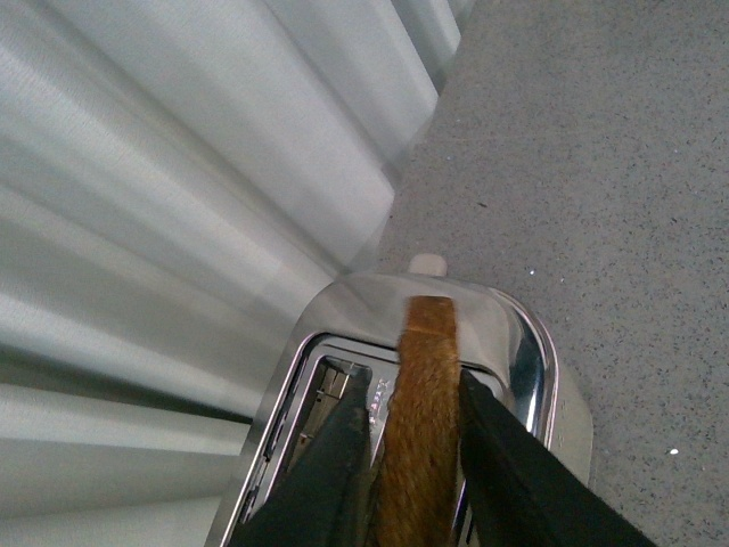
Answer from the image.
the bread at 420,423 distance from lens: 9 centimeters
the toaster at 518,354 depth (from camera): 20 centimeters
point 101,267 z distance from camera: 31 centimeters
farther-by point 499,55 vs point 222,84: 18 centimeters
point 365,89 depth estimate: 49 centimeters
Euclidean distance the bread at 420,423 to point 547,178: 40 centimeters
